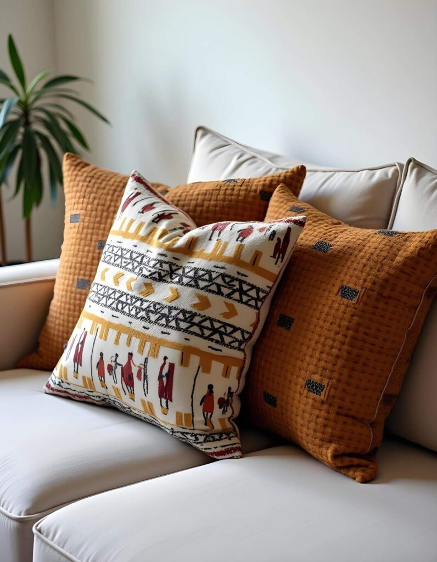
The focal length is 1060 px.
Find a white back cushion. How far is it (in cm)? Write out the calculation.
Pixel: (319, 183)
Edges: (194, 150), (391, 203)
Apparent size = √((391 - 194)² + (203 - 150)²) = 204 px
Real size ≈ 43.0 cm
Depth = focal length · real size / apparent size = 1060 · 43.0 / 204 = 223.4 cm
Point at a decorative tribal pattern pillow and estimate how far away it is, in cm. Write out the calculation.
Pixel: (175, 318)
Edges: (139, 417), (209, 226)
Apparent size = √((209 - 139)² + (417 - 226)²) = 203 px
Real size ≈ 37.6 cm
Depth = focal length · real size / apparent size = 1060 · 37.6 / 203 = 196.3 cm
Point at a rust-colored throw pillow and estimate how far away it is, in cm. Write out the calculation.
Pixel: (97, 224)
Edges: (18, 365), (304, 167)
Apparent size = √((304 - 18)² + (365 - 167)²) = 348 px
Real size ≈ 75.6 cm
Depth = focal length · real size / apparent size = 1060 · 75.6 / 348 = 230.3 cm
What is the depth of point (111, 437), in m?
1.98
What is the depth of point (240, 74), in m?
2.79
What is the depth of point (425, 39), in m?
2.33
